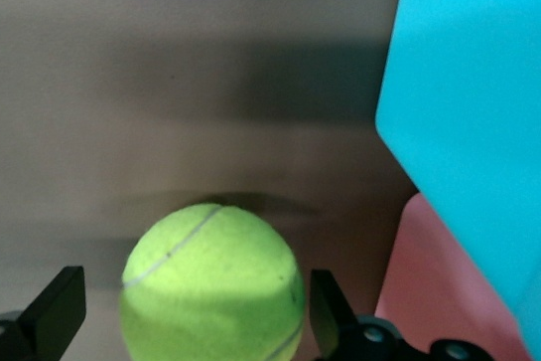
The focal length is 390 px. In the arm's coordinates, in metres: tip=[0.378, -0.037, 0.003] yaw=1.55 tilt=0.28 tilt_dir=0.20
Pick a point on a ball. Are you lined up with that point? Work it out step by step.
Ball: pixel (214, 296)
Going straight down, the gripper lands at: (200, 267)
Offset right in the picture: about 0.005 m
Offset up in the picture: about 0.026 m (measured parallel to the ground, though from here the point appears below the landing spot)
Picture right, in the arm's axes = (cos(yaw), sin(yaw)) = (cos(1.55), sin(1.55)) = (0.021, 1.000)
Picture up, in the arm's axes = (-sin(yaw), cos(yaw)) = (-1.000, 0.021)
Move = offset right * picture right + offset up * picture up = 0.005 * (0.021, 1.000) + 0.026 * (-1.000, 0.021) = (-0.026, 0.006) m
Target = tip + move = (0.378, -0.037) + (-0.026, 0.006) = (0.352, -0.031) m
Distance to move = sqrt((-0.026)^2 + 0.006^2) = 0.027 m
Lined up (within 0.02 m)? 0.027 >= 0.02, so no
